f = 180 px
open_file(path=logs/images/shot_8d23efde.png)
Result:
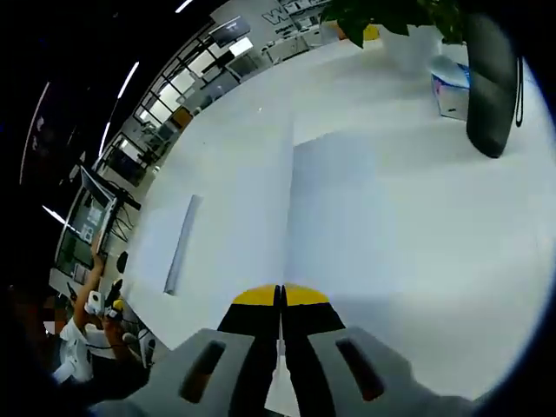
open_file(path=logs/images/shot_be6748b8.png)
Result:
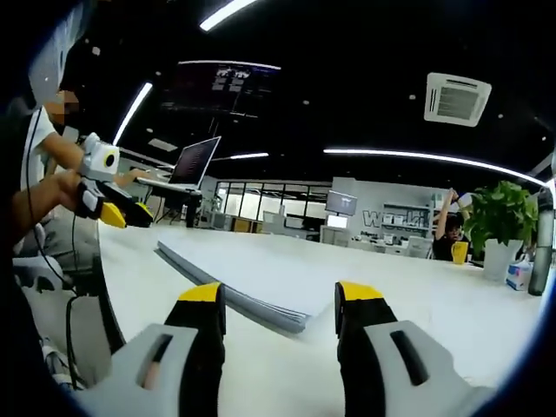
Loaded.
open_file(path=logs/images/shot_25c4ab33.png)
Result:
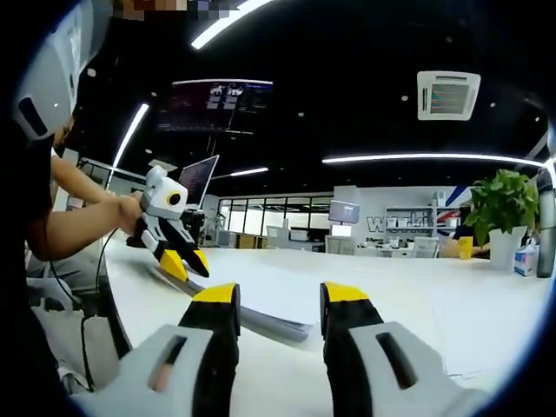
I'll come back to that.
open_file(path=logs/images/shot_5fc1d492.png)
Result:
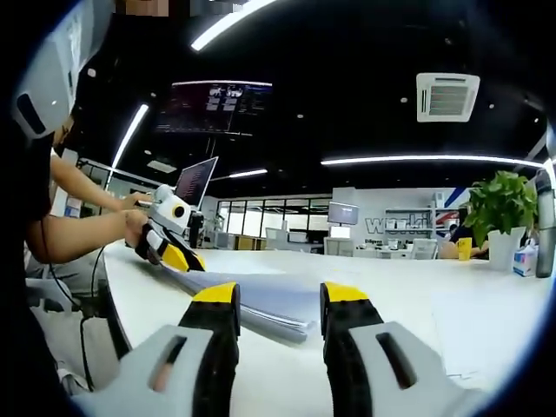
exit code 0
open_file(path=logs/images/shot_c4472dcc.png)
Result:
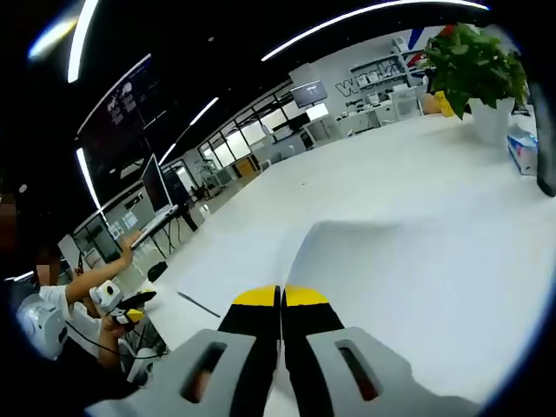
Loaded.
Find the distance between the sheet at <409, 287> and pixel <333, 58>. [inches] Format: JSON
{"result_in": 216.7}
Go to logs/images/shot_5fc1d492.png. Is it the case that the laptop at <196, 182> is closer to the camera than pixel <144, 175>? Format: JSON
{"result": true}
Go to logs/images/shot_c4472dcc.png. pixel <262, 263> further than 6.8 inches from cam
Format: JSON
{"result": true}
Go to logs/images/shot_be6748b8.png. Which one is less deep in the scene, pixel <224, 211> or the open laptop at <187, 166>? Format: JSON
{"result": "open laptop at <187, 166>"}
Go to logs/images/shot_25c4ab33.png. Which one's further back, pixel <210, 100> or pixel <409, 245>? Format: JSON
{"result": "pixel <409, 245>"}
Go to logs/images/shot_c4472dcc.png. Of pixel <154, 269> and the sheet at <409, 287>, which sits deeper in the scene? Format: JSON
{"result": "pixel <154, 269>"}
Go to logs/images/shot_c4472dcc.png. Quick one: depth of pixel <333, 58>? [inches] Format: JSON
{"result_in": 141.5}
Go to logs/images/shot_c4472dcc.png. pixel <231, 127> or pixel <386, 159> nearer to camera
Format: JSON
{"result": "pixel <386, 159>"}
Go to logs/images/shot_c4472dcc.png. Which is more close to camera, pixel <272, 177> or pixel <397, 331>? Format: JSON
{"result": "pixel <397, 331>"}
